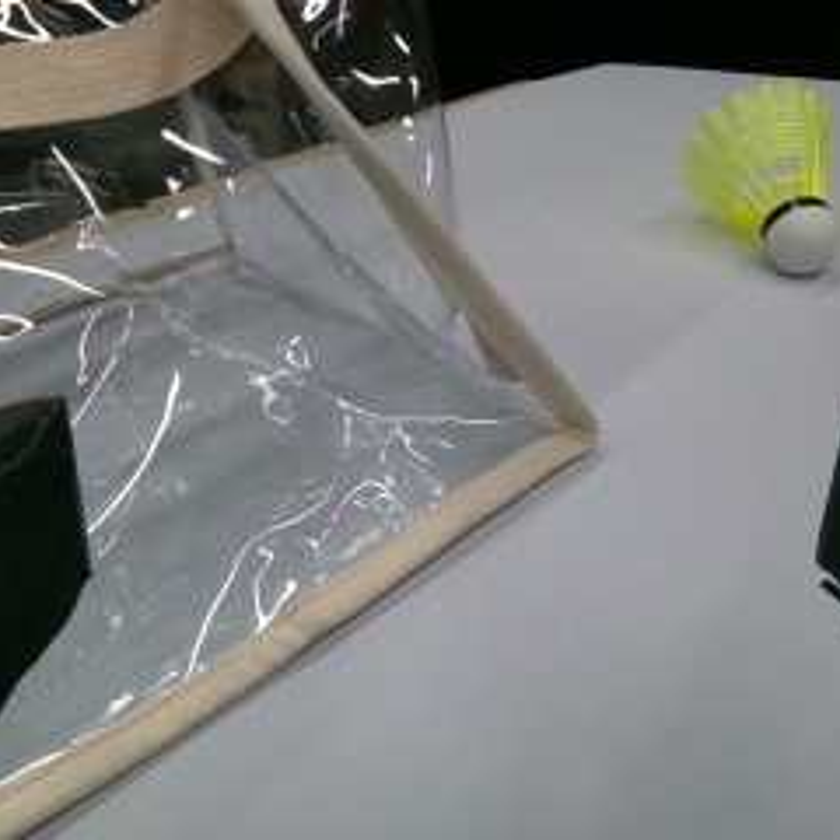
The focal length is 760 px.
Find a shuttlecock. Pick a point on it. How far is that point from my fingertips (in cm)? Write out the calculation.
Where the fingertips would meet: at (467, 433), depth ~ 11.2 cm
Shuttlecock: at (757, 152), depth ~ 31.6 cm
Ahead = object depth - fingertip depth = 31.6 - 11.2 = 20.4 cm
Right of the fingertips ~ 14.0 cm
Down from the fingertips ~ -11.4 cm
Total distance = sqrt(ahead**2 + right**2 + down**2) = sqrt(20.4**2 + 14.0**2 + (-11.4)**2) = 27.2 cm
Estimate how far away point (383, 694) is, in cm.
16.4
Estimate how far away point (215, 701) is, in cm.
16.6
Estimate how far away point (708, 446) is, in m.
0.22
